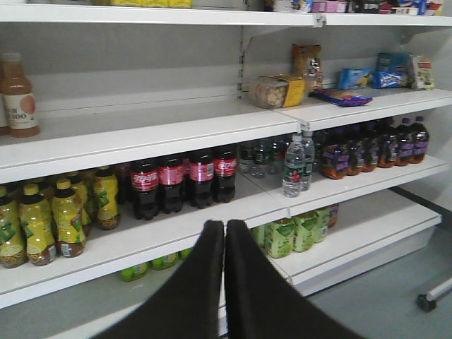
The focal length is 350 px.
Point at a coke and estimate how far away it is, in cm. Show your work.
Location: (224, 162)
Edge pixels: (214, 173), (235, 173)
Size in pixels = 235 - 214 = 21 px
Physical size ≈ 7.0 cm
Distance = focal length * physical size / size in pixels = 350 * 7.0 / 21 = 116.7 cm
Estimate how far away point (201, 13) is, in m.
0.765
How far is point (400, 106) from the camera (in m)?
1.225
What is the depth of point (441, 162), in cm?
152.1
